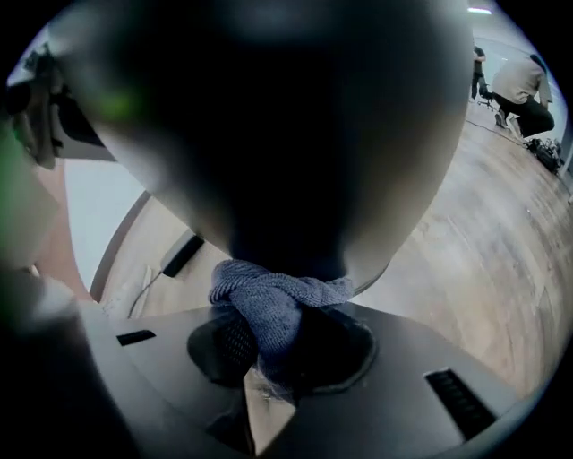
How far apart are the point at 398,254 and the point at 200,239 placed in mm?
352

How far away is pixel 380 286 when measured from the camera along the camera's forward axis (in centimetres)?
13.2

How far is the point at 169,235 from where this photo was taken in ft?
1.153

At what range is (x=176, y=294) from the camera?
0.697ft

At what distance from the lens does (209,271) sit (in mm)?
225

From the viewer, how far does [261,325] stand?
63 millimetres

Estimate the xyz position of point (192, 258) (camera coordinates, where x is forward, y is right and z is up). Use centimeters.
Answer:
(25.8, -20.1, -6.8)

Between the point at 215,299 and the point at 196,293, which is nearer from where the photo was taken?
the point at 215,299

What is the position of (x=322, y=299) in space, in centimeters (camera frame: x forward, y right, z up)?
(7.8, 2.4, -4.6)

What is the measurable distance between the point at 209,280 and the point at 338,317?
227 millimetres

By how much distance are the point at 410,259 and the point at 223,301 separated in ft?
0.684

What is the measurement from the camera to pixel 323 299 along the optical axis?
0.078m

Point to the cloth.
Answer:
[268,305]

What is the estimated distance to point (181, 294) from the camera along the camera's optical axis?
21.0 centimetres

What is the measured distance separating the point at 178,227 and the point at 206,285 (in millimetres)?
265

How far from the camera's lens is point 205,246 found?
26.7cm

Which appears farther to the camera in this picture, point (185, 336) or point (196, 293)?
point (196, 293)
